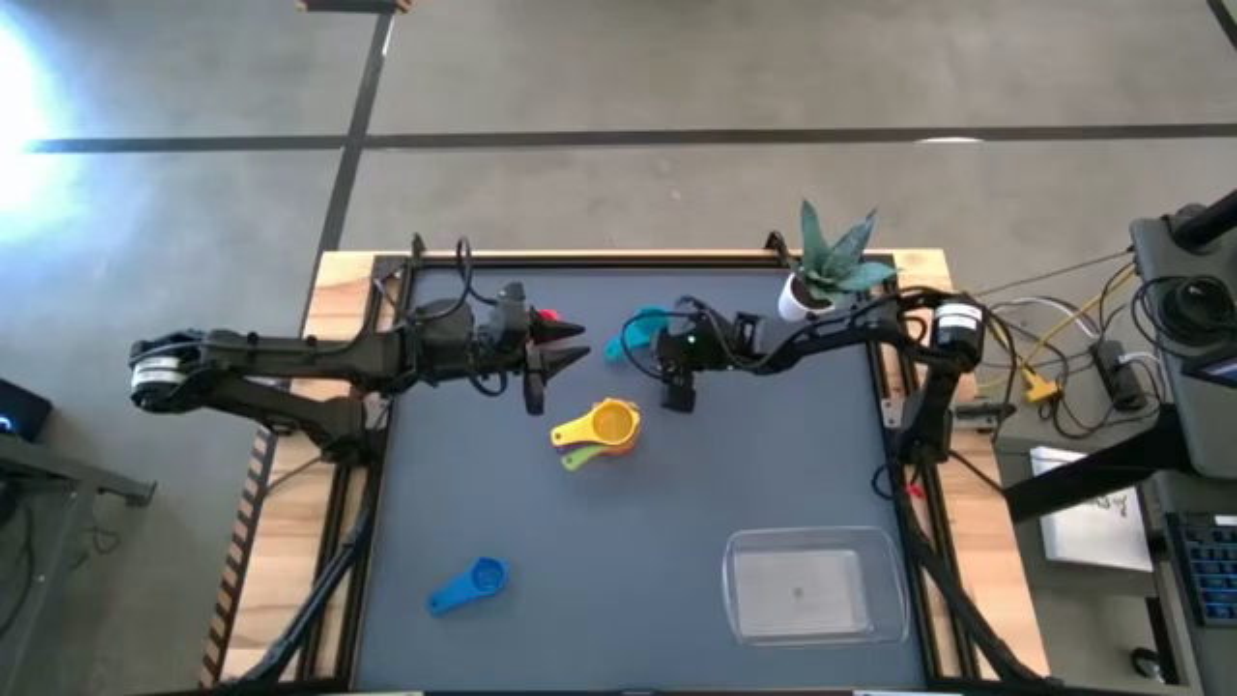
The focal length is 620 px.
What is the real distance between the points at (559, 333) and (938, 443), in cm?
58.1
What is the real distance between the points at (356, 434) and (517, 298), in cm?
32.8
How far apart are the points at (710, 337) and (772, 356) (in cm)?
8.8
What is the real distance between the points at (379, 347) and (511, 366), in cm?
16.3
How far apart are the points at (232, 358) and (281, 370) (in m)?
0.050
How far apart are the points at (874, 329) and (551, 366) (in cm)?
40.8
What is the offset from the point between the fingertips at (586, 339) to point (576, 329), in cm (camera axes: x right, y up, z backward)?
-1.3, 1.3, 0.1
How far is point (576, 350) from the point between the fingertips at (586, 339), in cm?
3.0
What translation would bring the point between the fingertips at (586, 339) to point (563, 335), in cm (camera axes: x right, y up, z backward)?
-3.2, 0.5, -0.5
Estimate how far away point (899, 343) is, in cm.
73.1
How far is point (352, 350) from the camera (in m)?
0.748
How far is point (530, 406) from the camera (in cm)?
77.0
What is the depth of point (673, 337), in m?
0.936
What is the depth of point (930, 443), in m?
0.916
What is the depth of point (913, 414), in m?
0.911
